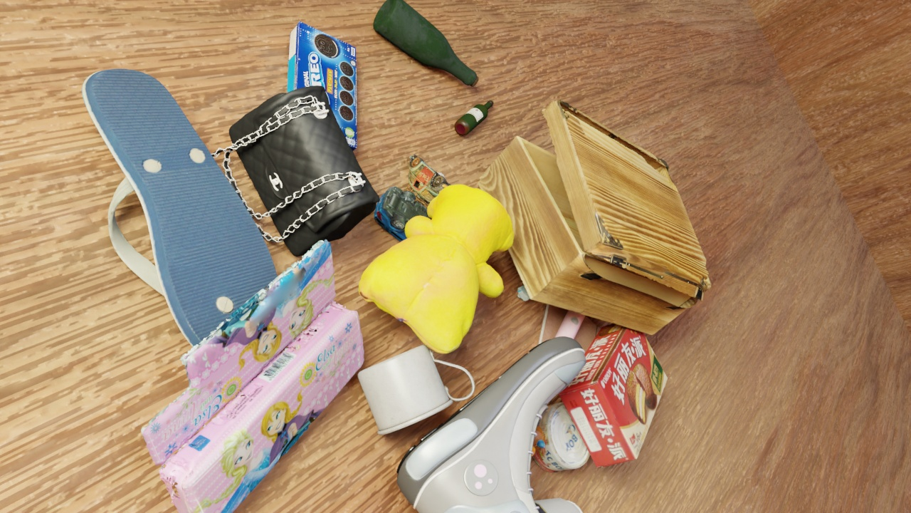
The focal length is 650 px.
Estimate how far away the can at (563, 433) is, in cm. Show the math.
Endpoints: (560, 401), (560, 471)
Real span ≈ 9.1 cm
Span in pixels = 471 − 401 = 70 px
Depth = focal length × real span / span in pixels = 650 × 9.1 / 70 = 84.5 cm
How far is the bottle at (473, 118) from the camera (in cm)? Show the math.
Endpoints: (456, 133), (492, 100)
Real span ≈ 7.2 cm
Span in pixels = √((492 − 456)² + (133 − 100)²) = 49 px
Depth = focal length × real span / span in pixels = 650 × 7.2 / 49 = 95.5 cm
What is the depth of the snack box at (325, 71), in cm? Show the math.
Endpoints: (299, 22), (354, 148)
Real span ≈ 16.5 cm
Span in pixels = √((354 − 299)² + (148 − 22)²) = 137 px
Depth = focal length × real span / span in pixels = 650 × 16.5 / 137 = 78.3 cm
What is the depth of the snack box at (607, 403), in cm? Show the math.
Endpoints: (644, 334), (594, 463)
Real span ≈ 19.3 cm
Span in pixels = √((644 − 594)² + (463 − 334)²) = 138 px
Depth = focal length × real span / span in pixels = 650 × 19.3 / 138 = 90.9 cm
